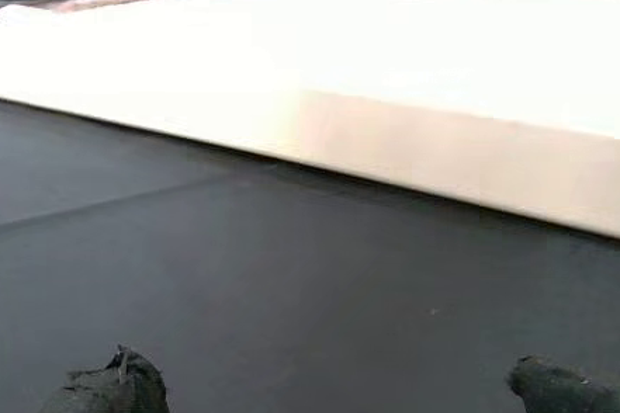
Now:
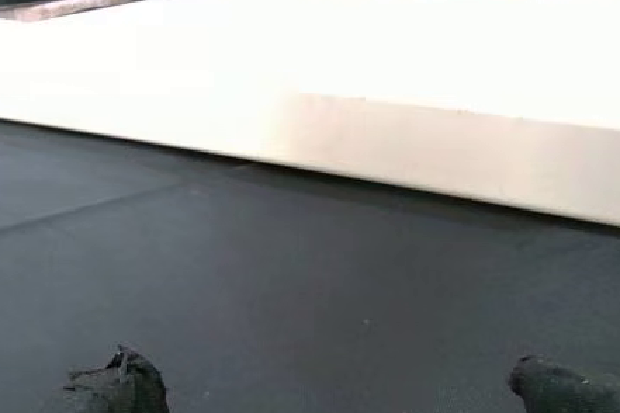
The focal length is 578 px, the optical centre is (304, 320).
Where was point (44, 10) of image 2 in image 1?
[76, 4]
